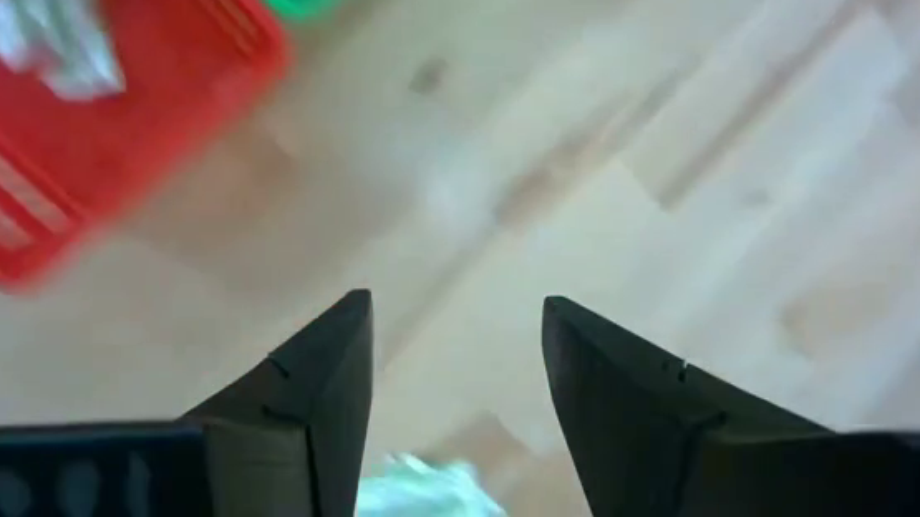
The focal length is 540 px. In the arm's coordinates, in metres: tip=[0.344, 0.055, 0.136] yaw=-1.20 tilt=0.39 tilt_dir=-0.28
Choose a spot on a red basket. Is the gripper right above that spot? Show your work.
Red basket: pixel (15, 166)
Going straight down, the gripper lands at: (368, 256)
Error right in the image ≈ -0.131 m
Error up in the image ≈ 0.036 m
Image right, in the arm's axes = (cos(yaw), sin(yaw)) = (cos(-1.20), sin(-1.20)) = (0.362, -0.932)
Image up, in the arm's axes = (-sin(yaw), cos(yaw)) = (0.932, 0.362)
Move = error right * image right + error up * image up = -0.131 * (0.362, -0.932) + 0.036 * (0.932, 0.362) = (-0.014, 0.135) m
Goal = tip + move = (0.344, 0.055) + (-0.014, 0.135) = (0.330, 0.190) m
Distance to move = sqrt((-0.014)^2 + 0.135^2) = 0.136 m
Lined up (within 0.02 m)? 0.136 >= 0.02, so no
